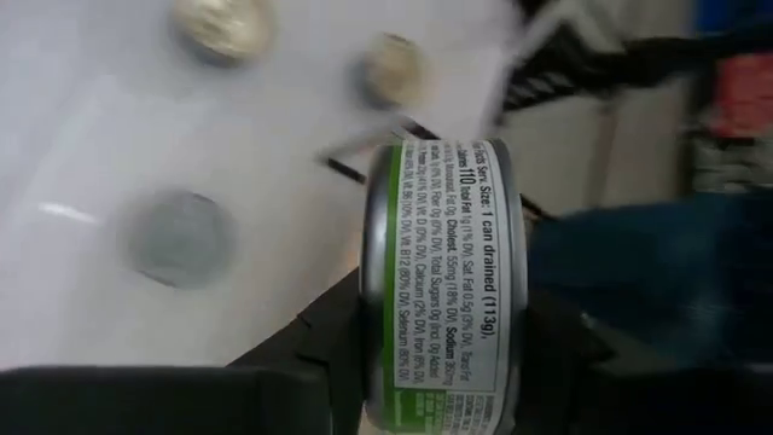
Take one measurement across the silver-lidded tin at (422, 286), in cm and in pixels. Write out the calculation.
Real size ≈ 3.4 cm
Opposite edges: (361, 286), (526, 286)
Size in pixels = 526 - 361 = 165 px
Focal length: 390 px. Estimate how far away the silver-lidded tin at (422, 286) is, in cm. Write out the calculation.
Distance = focal length × real size / size in pixels = 390 × 3.4 / 165 = 8.0 cm
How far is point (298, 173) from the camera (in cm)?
45.2
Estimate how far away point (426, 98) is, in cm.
56.2
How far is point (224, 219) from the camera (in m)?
0.373
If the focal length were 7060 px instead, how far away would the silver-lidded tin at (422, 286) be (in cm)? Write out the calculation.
Distance = focal length × real size / size in pixels = 7060 × 3.4 / 165 = 145.5 cm
